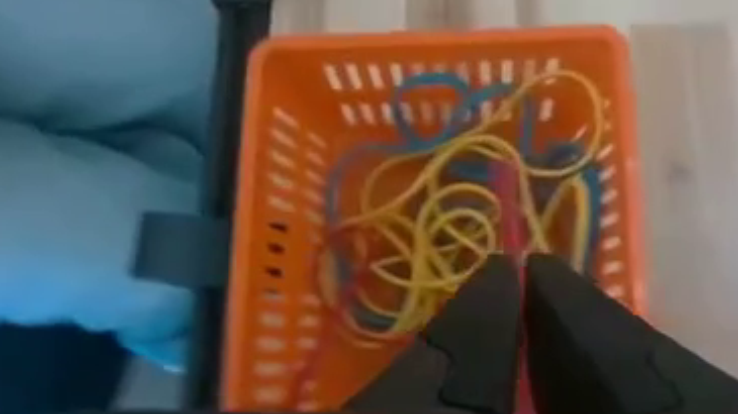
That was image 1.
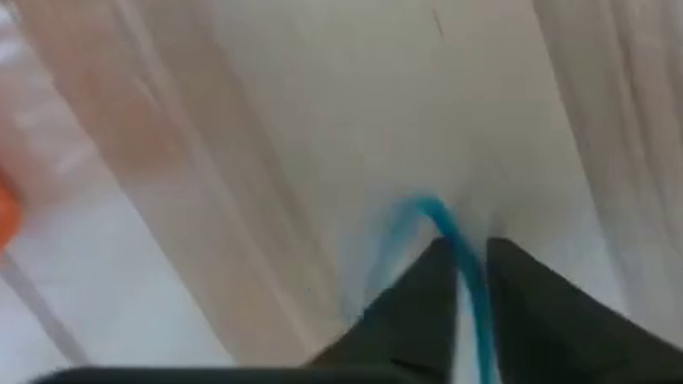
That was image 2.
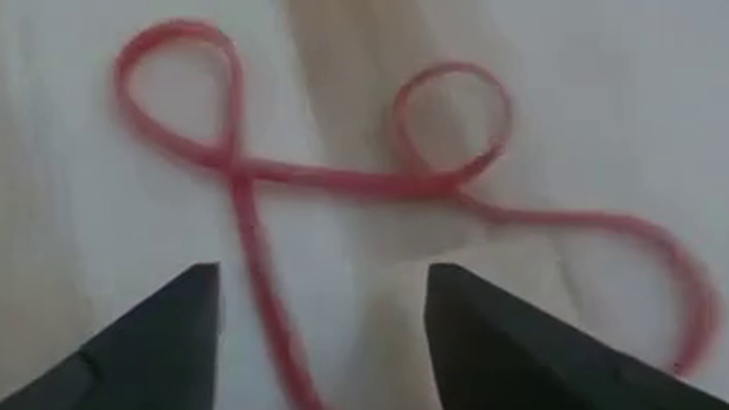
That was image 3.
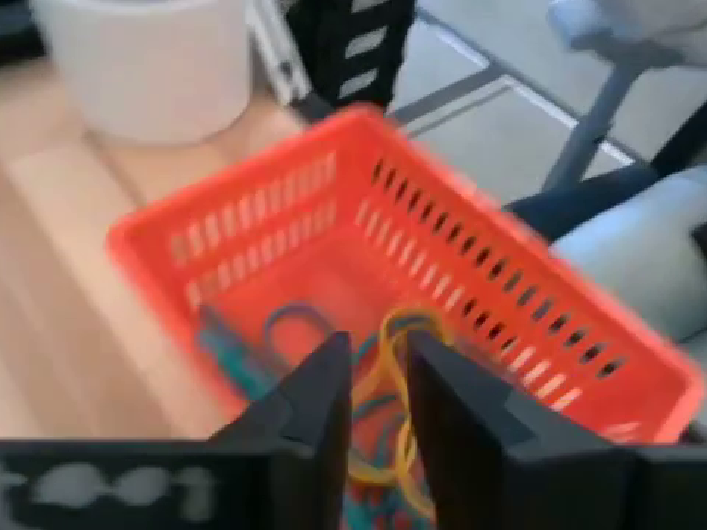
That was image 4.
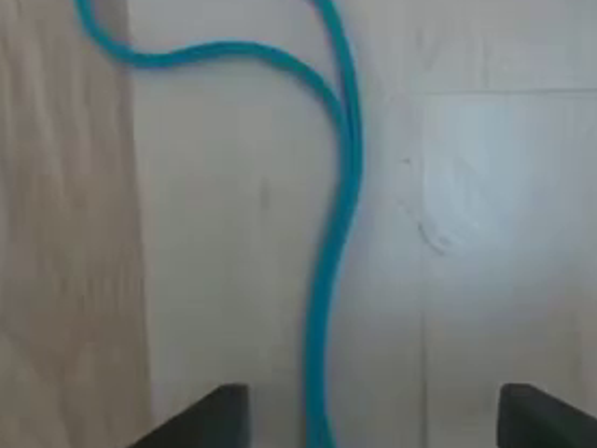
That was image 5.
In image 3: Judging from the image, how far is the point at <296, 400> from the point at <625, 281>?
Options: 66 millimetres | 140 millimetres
66 millimetres
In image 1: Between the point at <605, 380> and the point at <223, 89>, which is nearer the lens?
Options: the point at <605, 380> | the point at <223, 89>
the point at <605, 380>
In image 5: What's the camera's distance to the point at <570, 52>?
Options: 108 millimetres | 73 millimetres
108 millimetres
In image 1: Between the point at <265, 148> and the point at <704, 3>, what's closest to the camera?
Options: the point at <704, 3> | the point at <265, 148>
the point at <265, 148>
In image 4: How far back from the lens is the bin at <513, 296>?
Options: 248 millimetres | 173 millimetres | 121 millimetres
173 millimetres
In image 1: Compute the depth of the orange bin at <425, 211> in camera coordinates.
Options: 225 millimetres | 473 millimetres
225 millimetres
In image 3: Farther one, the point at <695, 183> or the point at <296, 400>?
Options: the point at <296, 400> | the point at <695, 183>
the point at <695, 183>
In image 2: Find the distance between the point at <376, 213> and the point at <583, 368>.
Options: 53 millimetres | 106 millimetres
53 millimetres
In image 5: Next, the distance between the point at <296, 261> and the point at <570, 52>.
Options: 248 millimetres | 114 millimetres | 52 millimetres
52 millimetres
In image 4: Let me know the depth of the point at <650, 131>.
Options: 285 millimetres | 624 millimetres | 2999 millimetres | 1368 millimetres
1368 millimetres
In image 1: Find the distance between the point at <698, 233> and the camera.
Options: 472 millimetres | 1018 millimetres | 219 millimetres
219 millimetres
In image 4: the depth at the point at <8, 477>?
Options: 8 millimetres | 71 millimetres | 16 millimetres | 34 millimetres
34 millimetres
